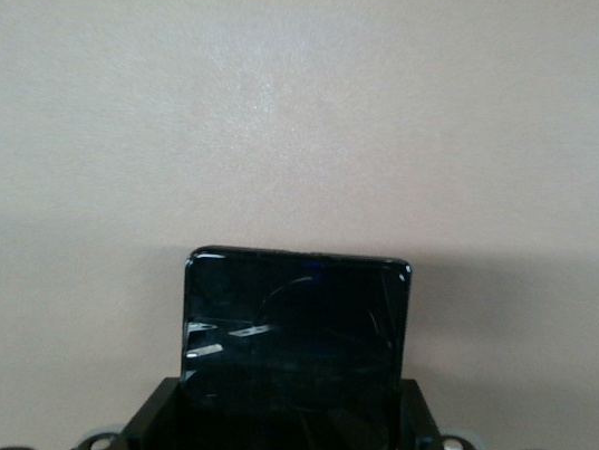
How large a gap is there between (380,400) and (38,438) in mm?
147

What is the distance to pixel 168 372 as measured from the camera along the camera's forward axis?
0.175 metres

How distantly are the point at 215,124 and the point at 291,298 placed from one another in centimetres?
7.6

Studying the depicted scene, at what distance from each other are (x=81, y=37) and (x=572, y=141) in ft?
0.626

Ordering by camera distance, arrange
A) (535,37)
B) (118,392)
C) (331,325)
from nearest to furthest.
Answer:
(331,325) → (535,37) → (118,392)

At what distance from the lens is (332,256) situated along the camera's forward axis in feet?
0.444

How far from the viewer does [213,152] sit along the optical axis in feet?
0.554

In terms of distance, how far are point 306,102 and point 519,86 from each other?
0.264 feet

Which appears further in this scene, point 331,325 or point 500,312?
point 500,312

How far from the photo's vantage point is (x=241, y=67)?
6.53 inches

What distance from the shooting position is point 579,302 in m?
0.162

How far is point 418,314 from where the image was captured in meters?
0.167

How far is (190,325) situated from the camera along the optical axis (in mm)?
141

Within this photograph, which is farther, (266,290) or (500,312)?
(500,312)

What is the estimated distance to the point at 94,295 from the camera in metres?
0.176

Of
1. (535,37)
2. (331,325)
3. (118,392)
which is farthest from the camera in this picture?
(118,392)

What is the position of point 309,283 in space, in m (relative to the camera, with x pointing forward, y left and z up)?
(0.134, -0.003, -0.018)

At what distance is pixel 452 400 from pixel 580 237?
0.082 meters

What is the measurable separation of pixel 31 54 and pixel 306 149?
0.111 metres

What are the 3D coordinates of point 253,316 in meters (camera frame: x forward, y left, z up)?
(0.137, 0.014, -0.029)

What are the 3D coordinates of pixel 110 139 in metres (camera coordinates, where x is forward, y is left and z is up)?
(0.171, 0.073, 0.033)

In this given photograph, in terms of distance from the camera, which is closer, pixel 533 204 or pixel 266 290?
pixel 266 290

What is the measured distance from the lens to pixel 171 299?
0.174 metres
